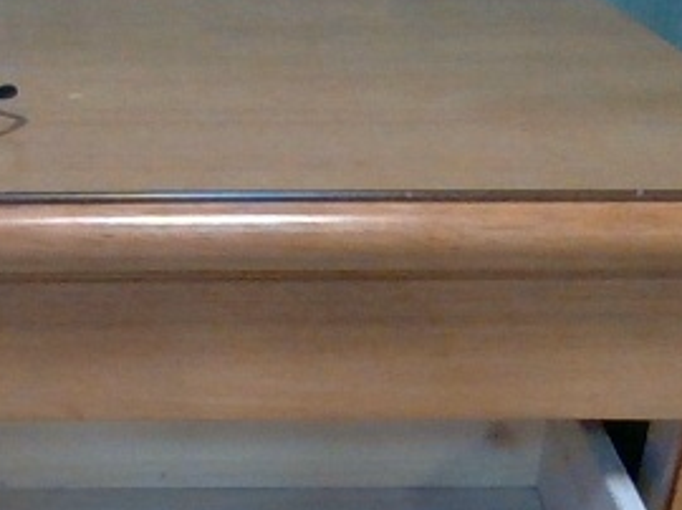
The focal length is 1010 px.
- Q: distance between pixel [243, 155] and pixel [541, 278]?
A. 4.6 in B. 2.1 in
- A
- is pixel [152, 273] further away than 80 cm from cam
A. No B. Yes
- A
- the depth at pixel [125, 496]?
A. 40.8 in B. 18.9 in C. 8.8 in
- B
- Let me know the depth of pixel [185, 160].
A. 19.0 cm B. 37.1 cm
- B
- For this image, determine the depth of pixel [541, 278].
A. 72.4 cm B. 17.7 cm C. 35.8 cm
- C
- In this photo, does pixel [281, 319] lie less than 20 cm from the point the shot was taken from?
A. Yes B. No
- B
